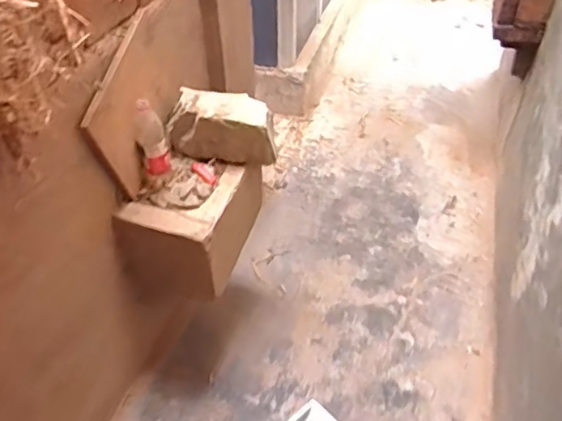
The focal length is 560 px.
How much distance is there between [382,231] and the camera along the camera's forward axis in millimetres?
2239

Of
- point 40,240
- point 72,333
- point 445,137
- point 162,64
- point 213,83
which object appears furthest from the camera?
point 445,137

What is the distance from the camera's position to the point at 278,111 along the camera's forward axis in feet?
9.489

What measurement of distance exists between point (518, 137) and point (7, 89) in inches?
74.76

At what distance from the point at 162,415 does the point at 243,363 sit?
294 millimetres

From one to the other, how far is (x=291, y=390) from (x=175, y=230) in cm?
67.0

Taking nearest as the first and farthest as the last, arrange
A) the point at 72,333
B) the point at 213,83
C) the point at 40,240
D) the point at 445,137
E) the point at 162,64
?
the point at 40,240 < the point at 72,333 < the point at 162,64 < the point at 213,83 < the point at 445,137

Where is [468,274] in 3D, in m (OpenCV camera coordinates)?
(0.686, 0.233, 2.044)

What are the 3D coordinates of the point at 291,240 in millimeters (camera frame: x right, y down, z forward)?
(43, 115, 2180)

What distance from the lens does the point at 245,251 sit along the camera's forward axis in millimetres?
2132

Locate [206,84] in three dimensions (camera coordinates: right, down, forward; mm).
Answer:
(-221, -376, 1667)

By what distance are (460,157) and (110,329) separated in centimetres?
179.3

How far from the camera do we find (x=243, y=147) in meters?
1.461

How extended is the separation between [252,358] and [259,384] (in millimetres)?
104

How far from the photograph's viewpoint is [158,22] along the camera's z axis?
1.422m

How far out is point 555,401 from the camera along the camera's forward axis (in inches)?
43.44

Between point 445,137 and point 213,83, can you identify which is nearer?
point 213,83

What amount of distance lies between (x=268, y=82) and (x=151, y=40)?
149.0 cm

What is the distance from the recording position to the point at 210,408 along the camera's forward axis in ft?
5.416

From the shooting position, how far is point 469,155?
2.586m

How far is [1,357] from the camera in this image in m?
1.090

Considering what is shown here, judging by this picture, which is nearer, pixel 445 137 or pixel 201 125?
pixel 201 125

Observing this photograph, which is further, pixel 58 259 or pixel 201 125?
pixel 201 125
